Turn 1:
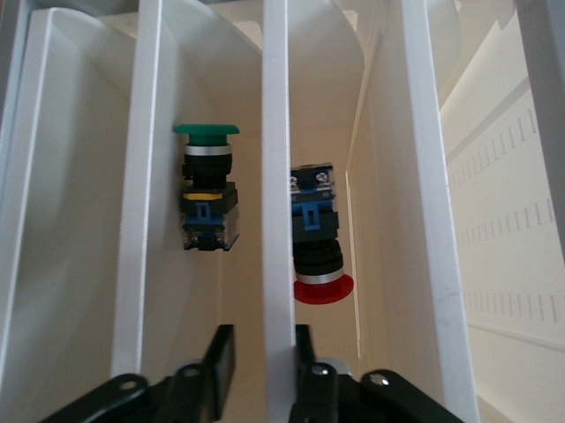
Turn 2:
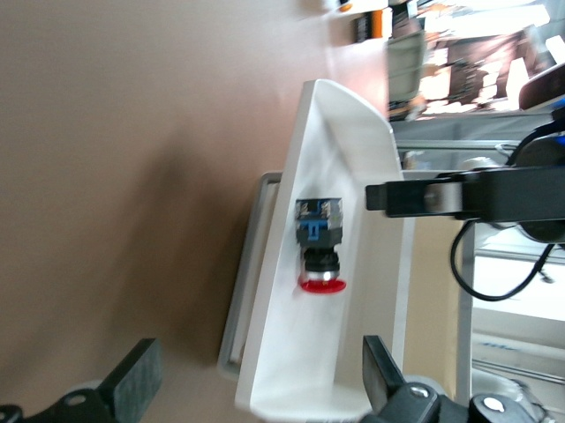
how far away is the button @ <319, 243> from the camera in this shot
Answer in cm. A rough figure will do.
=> 28 centimeters
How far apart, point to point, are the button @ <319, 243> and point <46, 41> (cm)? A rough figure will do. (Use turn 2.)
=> 24 centimeters
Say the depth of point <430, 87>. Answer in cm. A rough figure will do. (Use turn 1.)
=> 15 centimeters
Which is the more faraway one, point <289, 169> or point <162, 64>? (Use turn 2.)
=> point <162, 64>
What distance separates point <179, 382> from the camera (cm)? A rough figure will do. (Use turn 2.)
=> 38 centimeters
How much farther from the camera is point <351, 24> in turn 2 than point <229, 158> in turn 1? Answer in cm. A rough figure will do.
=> 72 centimeters
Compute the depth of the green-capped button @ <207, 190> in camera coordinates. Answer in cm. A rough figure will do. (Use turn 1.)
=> 21 centimeters
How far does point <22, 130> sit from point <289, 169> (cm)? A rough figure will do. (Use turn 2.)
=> 18 centimeters
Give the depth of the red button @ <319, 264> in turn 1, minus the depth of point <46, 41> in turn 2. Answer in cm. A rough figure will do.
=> -3 centimeters
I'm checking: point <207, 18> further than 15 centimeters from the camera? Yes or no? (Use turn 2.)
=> yes
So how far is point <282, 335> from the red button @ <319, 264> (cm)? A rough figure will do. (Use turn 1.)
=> 7 centimeters
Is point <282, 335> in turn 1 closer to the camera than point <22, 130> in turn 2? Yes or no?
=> yes
